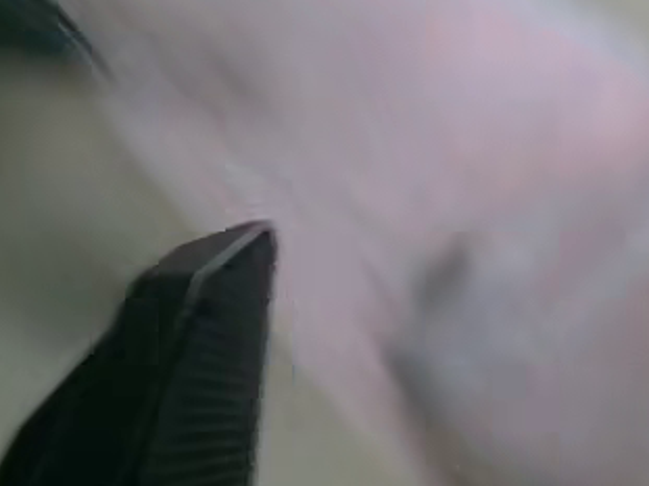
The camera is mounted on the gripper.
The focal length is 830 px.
Query: Locate the pink towel with one point. Answer can't see it if you can't see it.
Result: <447, 115>
Query: Depth to point <516, 84>, please. Measure in millimeters. Tell me briefly.
Result: 209mm from the camera.
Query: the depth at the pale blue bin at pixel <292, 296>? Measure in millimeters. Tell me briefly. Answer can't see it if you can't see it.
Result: can't see it
